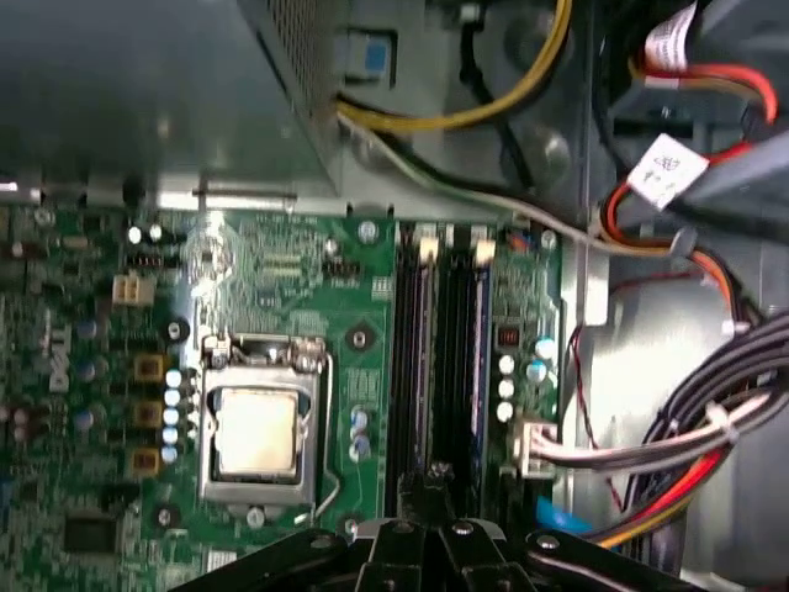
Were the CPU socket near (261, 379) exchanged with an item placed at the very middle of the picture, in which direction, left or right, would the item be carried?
Left
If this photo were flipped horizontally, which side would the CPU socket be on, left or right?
Right
